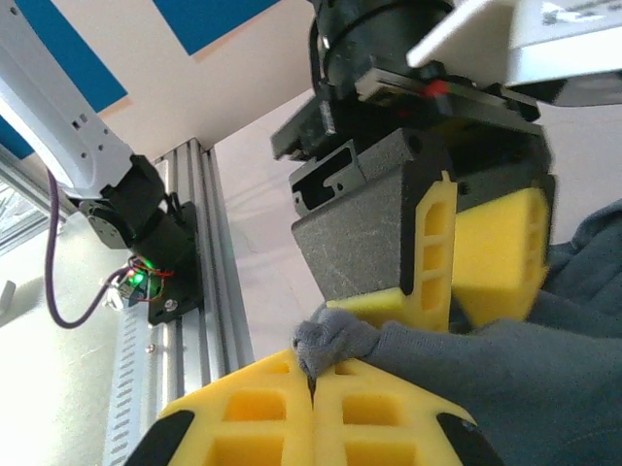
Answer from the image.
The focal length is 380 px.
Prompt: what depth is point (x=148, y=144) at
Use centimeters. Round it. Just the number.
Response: 71

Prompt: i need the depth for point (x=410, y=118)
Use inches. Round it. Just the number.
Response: 5

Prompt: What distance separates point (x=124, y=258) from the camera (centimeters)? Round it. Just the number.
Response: 56

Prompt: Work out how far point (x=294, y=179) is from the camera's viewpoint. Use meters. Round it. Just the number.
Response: 0.15

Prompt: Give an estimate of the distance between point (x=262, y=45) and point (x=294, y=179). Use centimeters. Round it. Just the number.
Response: 59

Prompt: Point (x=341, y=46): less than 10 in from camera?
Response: yes

